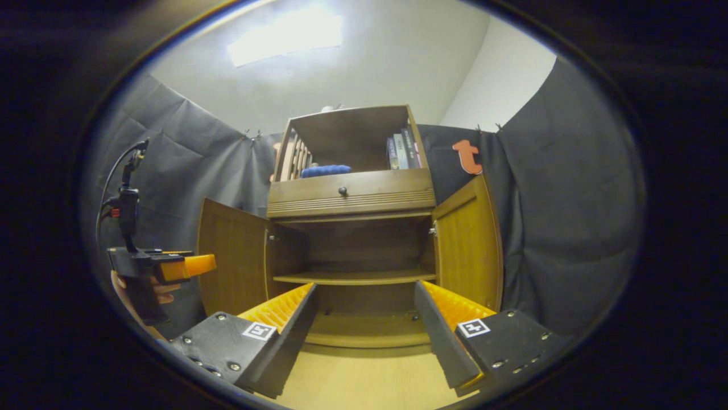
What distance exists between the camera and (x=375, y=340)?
0.510 meters

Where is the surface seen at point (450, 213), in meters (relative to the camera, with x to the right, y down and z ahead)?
(0.213, 0.012, 0.415)

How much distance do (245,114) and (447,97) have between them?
286.2 centimetres

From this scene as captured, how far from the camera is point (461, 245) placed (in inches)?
13.97

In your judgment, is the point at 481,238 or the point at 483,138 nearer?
the point at 481,238

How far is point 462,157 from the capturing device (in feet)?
3.345

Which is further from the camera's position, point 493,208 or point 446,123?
point 446,123

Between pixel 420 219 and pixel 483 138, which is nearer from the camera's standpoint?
pixel 420 219

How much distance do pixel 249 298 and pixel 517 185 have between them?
1518mm

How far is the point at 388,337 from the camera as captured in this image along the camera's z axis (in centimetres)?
53.2

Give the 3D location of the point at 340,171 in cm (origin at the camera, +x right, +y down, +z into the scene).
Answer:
(-8.4, -15.2, 61.9)

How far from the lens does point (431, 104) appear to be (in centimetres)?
208.2

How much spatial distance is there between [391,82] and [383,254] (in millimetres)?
2229

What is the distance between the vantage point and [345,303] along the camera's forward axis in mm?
824

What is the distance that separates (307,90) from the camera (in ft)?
5.653

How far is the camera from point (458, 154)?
1026 mm

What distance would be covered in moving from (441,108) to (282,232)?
2.755 metres

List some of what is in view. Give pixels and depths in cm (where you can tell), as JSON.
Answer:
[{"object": "blue cloth", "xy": [325, 170], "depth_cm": 61.7}, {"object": "brown wooden shoe cabinet", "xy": [350, 196], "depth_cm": 55.7}, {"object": "inner shelf", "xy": [355, 277]}]
